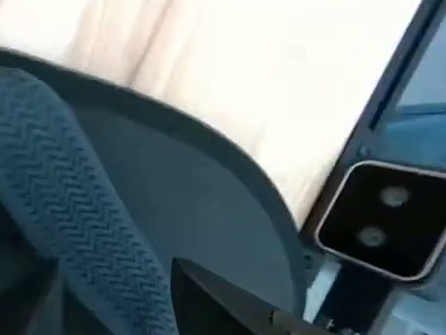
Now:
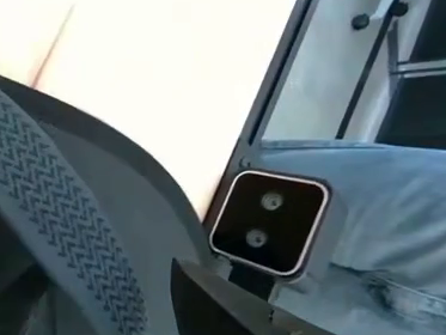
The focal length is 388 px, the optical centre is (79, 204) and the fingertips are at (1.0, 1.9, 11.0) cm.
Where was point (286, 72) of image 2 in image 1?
[428, 37]
